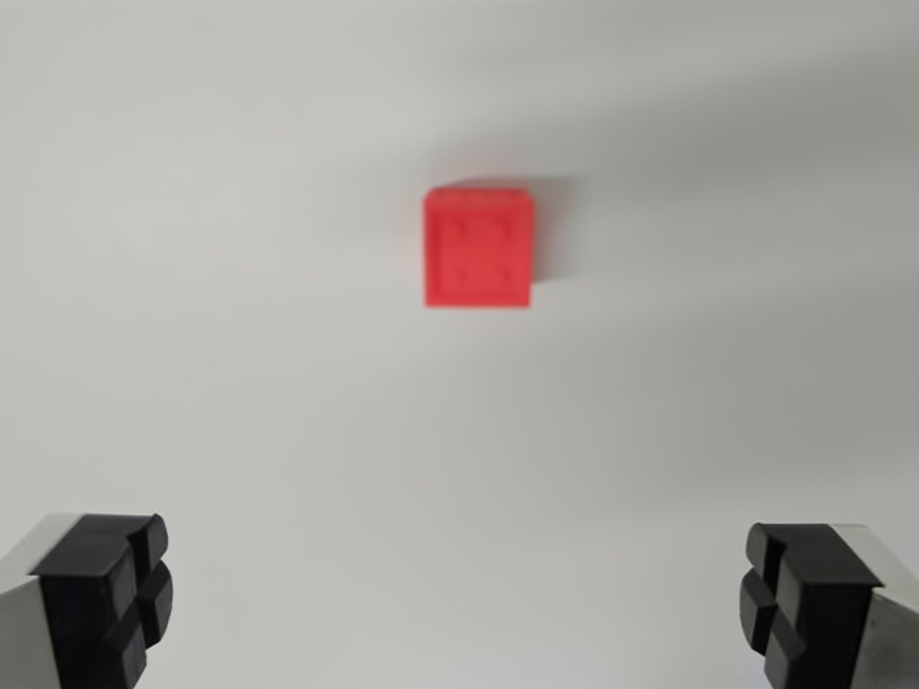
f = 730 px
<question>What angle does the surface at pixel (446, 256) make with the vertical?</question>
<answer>87°.</answer>
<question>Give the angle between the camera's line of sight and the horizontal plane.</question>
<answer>73°.</answer>
